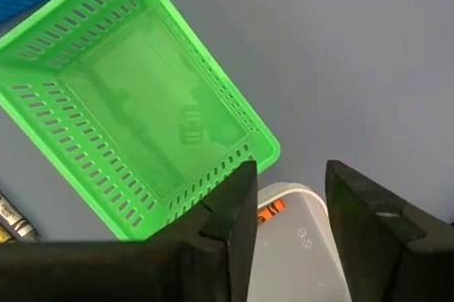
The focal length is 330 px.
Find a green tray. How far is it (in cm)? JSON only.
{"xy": [116, 114], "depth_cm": 24.3}
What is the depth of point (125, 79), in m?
0.241
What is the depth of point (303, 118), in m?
0.254
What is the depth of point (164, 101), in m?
0.244
